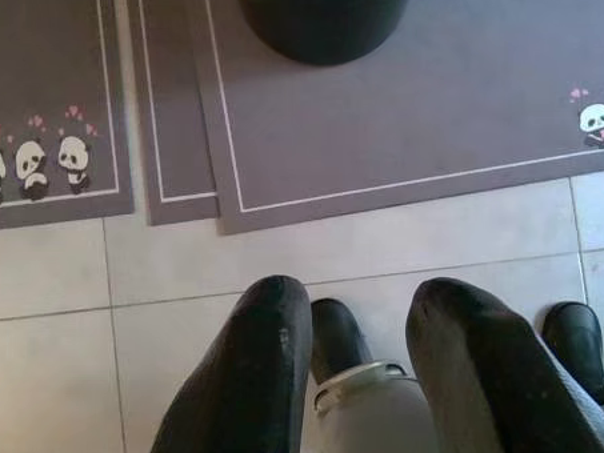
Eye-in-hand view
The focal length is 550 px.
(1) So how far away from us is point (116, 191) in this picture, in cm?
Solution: 67.0 cm
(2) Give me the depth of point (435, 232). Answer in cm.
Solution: 66.2 cm
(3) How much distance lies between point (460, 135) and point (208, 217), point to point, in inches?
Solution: 12.8 in
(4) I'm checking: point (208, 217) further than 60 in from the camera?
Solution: no
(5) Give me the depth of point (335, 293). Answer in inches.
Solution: 25.9 in
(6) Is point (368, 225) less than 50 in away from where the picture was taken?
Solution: yes
